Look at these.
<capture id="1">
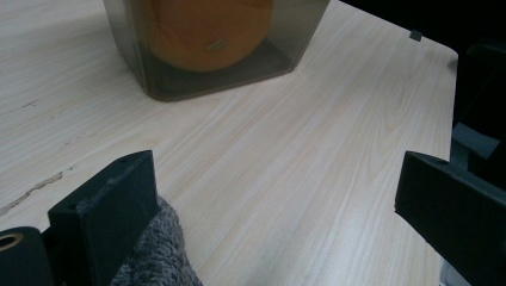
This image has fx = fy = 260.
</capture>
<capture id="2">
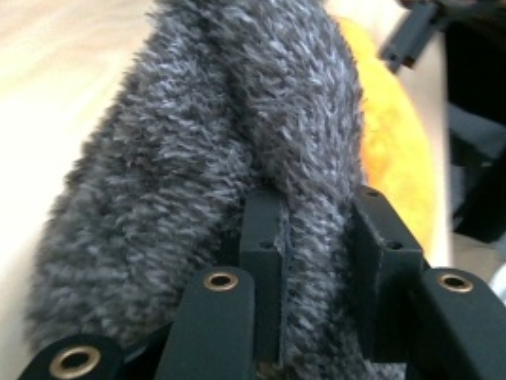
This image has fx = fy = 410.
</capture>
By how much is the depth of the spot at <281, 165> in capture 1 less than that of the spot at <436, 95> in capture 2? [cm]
12.0 cm
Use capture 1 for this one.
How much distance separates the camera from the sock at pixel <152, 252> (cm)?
11.7 cm
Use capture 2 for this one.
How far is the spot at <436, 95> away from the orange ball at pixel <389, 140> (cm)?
25.6 cm
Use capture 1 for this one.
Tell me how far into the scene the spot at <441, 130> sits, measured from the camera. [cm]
30.9 cm
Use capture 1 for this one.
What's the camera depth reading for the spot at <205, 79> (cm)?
25.5 cm
